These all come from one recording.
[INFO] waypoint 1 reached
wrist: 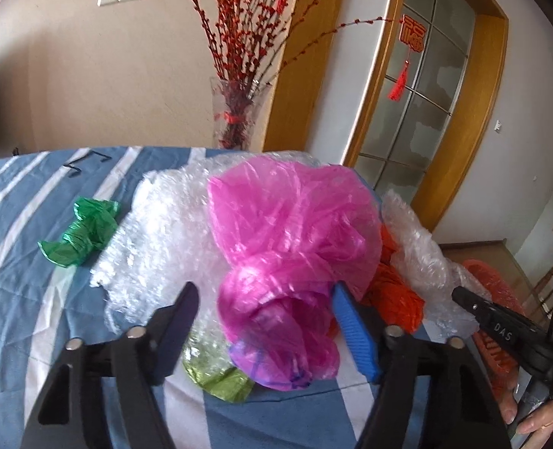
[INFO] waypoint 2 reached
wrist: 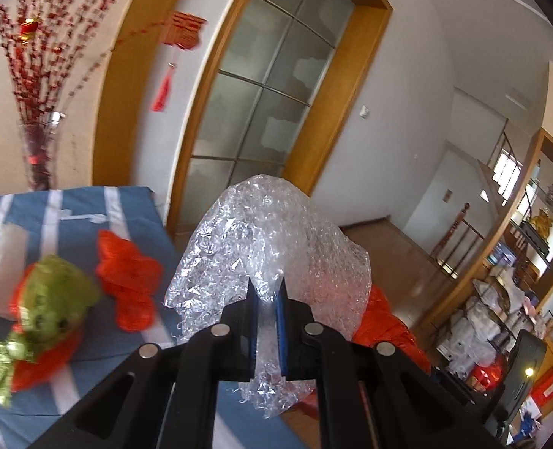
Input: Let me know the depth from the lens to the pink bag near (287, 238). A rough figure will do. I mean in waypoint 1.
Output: 126 mm
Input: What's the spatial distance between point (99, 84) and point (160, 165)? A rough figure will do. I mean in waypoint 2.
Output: 440 mm
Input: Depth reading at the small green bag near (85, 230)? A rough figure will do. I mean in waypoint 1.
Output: 182 mm
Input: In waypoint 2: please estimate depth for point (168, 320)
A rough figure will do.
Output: 252 mm
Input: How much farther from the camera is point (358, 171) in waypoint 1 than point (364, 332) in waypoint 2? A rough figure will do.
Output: 1203 mm
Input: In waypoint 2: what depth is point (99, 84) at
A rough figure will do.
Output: 495 mm
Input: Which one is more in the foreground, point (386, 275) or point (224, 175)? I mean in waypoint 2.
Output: point (224, 175)
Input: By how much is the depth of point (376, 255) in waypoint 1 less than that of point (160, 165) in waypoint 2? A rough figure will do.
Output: 699 mm
